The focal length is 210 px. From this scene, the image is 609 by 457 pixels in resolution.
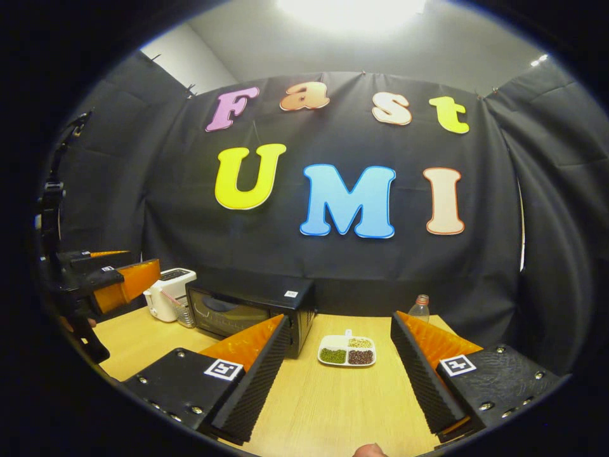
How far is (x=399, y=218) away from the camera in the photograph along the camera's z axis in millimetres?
645

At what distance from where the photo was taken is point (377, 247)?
25.66 inches

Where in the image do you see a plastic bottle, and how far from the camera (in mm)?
(419,308), 385 mm

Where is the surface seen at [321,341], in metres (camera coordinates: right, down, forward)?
(0.035, 0.366, 0.497)

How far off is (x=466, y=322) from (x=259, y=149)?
1.18 m

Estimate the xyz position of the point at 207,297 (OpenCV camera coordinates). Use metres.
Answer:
(-0.260, 0.197, 0.459)

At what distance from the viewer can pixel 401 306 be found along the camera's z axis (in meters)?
0.63

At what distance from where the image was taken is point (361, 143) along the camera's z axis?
0.69 meters

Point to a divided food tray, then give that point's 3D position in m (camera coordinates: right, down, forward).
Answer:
(347,351), at (0.100, 0.371, 0.441)

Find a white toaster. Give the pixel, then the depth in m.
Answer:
(168, 293), 0.488 m

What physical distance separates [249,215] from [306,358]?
1.914ft

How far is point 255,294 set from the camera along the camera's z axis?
1.554 ft

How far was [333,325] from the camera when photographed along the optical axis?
2.047 ft

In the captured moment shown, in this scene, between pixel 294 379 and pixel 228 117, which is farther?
pixel 228 117

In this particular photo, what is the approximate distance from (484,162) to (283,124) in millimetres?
909

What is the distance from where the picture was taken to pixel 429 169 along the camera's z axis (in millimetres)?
637

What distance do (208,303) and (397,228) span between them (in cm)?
64.3

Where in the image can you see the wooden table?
(334, 400)

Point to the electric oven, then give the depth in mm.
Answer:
(248, 311), 433 mm

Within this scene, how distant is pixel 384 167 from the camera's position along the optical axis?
0.67m

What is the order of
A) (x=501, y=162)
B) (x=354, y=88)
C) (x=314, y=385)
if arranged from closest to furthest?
(x=314, y=385) < (x=501, y=162) < (x=354, y=88)

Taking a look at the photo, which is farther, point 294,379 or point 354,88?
point 354,88
